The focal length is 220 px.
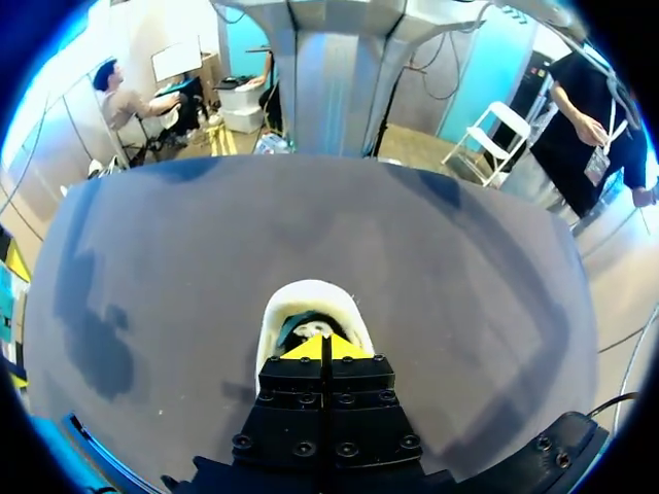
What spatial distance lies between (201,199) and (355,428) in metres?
0.328

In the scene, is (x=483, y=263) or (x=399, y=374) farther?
(x=483, y=263)

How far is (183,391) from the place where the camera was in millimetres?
155

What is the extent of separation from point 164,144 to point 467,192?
231.8cm

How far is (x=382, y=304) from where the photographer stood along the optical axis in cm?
22.5

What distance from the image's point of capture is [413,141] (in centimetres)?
178.3

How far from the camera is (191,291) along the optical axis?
212 mm

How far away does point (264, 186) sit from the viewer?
29.5cm

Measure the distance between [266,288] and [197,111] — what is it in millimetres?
2294

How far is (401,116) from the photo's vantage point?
5.936 feet

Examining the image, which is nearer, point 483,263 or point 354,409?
point 354,409

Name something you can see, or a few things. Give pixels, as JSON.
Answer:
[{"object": "white collar", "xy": [310, 298]}]

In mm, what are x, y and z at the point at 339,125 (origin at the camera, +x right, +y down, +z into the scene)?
(33, -365, 550)

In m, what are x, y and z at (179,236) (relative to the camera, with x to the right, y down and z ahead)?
(-0.200, -0.021, 0.245)

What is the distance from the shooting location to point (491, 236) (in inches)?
11.42

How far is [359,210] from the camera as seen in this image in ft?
0.937

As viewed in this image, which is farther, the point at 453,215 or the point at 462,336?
the point at 453,215

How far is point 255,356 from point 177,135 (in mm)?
2209
